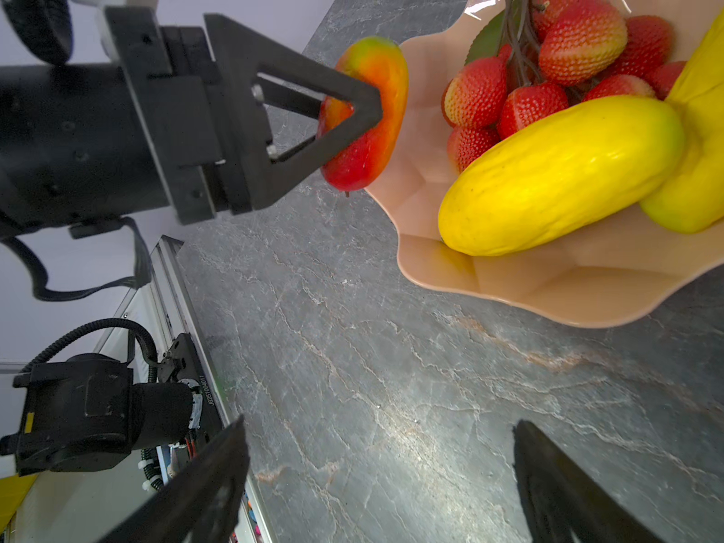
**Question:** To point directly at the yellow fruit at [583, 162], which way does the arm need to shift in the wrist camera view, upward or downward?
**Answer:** up

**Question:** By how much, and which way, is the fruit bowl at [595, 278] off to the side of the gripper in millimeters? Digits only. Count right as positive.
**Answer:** 115

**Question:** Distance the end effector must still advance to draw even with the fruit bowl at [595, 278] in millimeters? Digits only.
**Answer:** 77

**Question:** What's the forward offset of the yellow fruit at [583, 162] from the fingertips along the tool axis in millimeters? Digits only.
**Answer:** 69

